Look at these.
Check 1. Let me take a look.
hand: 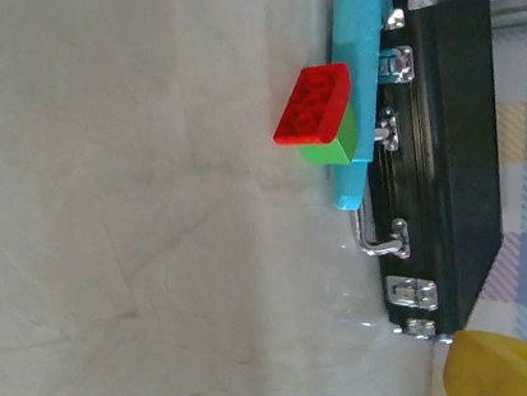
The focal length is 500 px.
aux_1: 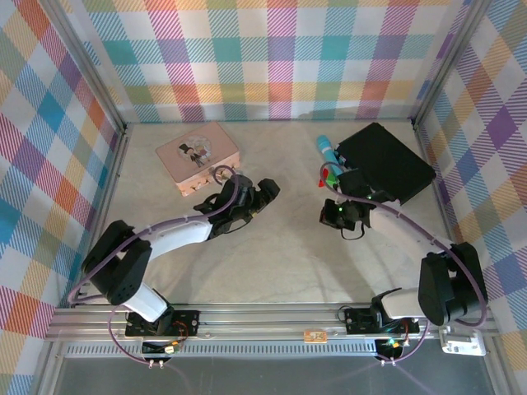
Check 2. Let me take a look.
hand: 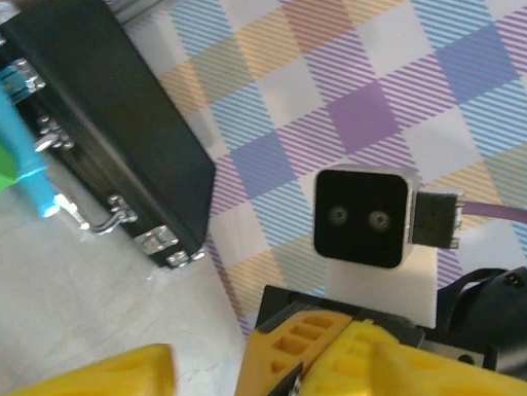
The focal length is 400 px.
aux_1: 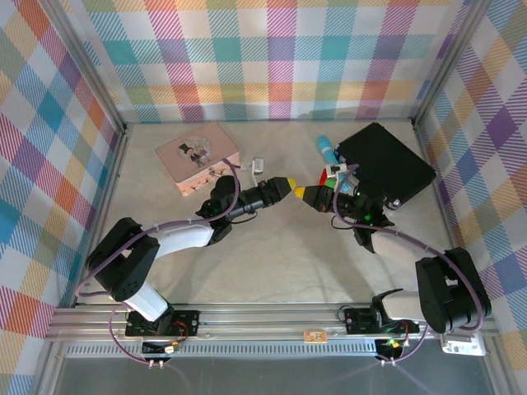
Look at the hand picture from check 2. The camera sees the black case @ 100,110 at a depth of 380 millimetres.
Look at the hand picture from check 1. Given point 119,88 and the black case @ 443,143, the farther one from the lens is the black case @ 443,143.
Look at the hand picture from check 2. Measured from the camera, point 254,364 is 118 millimetres away.
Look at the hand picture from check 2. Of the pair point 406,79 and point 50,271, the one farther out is point 406,79.
